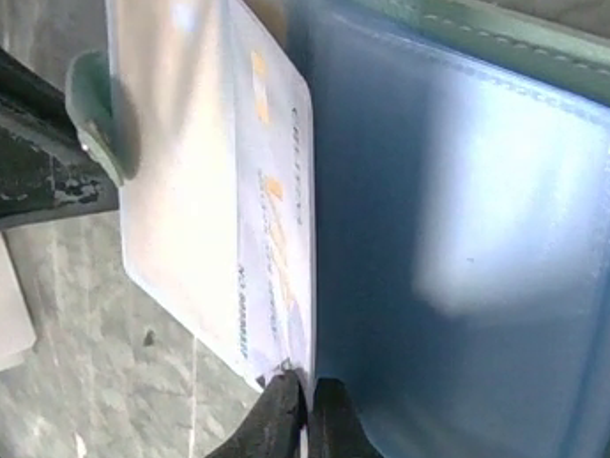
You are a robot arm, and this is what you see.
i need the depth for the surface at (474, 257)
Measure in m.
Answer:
0.111 meters
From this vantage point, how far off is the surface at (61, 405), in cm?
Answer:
37.4 centimeters
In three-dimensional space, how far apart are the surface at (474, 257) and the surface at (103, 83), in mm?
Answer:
117 millimeters
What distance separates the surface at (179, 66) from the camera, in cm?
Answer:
16.4 centimeters
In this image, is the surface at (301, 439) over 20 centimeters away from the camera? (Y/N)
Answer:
N
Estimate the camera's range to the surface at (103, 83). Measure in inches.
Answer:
7.6 inches
